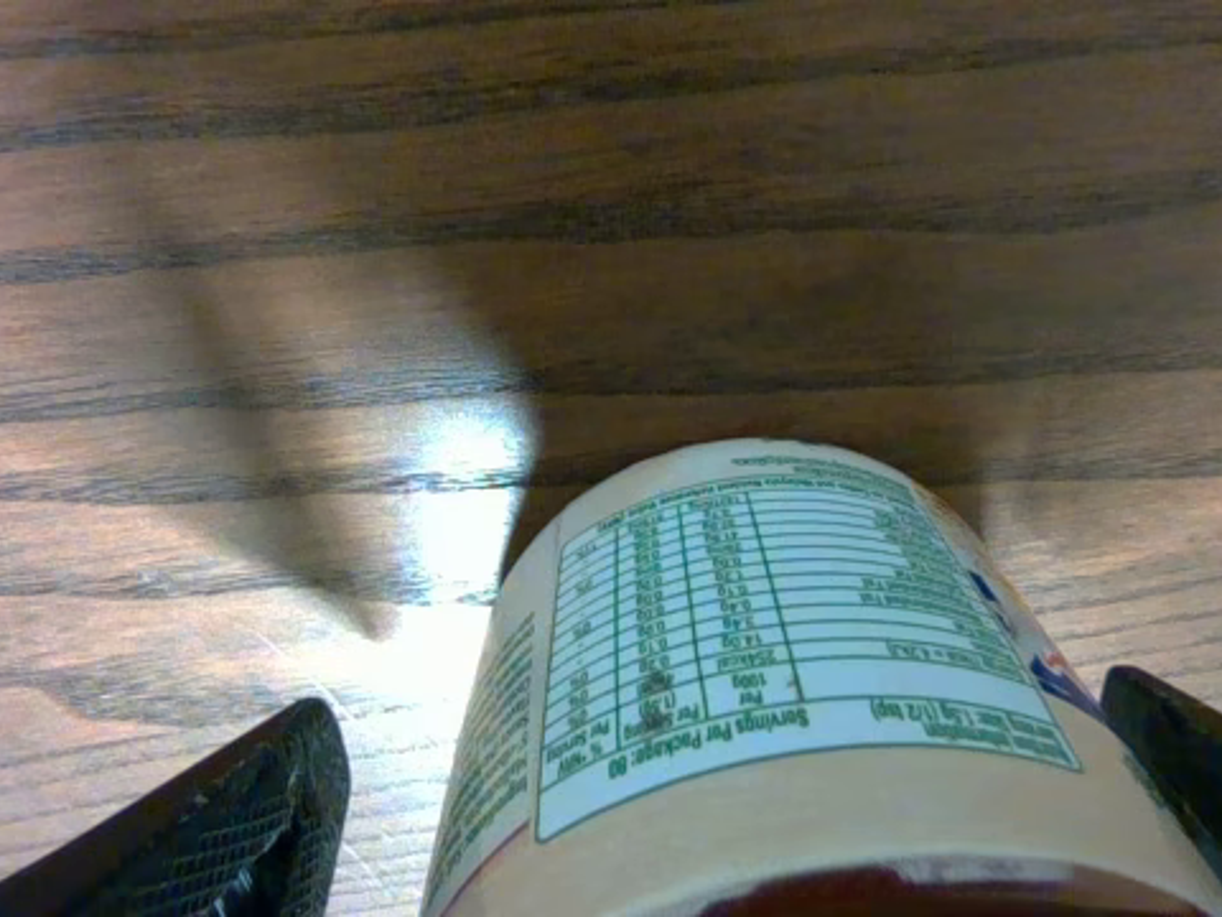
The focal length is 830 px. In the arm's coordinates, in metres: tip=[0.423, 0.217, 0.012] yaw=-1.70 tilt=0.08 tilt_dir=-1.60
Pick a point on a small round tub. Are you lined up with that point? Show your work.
Small round tub: at (759, 635)
Going straight down, the gripper lands at: (688, 644)
Error right in the picture ≈ 0.004 m
Error up in the picture ≈ 0.029 m
Picture right, in the arm's axes = (cos(yaw), sin(yaw)) = (cos(-1.70), sin(-1.70)) = (-0.129, -0.992)
Picture up, in the arm's axes = (-sin(yaw), cos(yaw)) = (0.992, -0.129)
Move = error right · picture right + error up · picture up = 0.004 · (-0.129, -0.992) + 0.029 · (0.992, -0.129) = (0.028, -0.008) m
Target = tip + move = (0.423, 0.217) + (0.028, -0.008) = (0.451, 0.209) m
Length of the move = √(0.028² + (-0.008)²) = 0.029 m
Lined up (within 0.02 m)? 0.029 ≥ 0.02, so no
